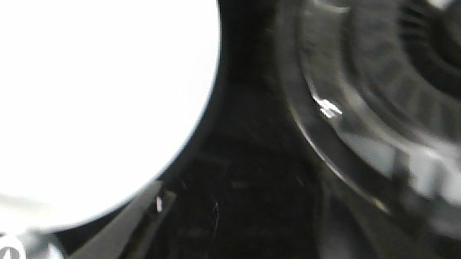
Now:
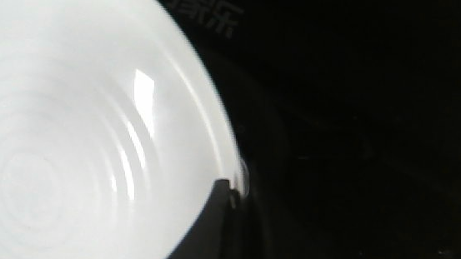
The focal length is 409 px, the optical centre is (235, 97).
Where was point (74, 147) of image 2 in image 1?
out of view
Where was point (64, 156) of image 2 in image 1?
out of view
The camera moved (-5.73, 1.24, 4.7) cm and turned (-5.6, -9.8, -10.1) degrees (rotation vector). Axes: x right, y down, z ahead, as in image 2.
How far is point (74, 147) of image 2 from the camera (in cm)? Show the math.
Match in image 1: out of view, so can't triangulate
Depth ≈ 13.9 cm
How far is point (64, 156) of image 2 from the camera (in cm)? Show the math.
Match in image 1: out of view, so can't triangulate
Depth ≈ 13.9 cm
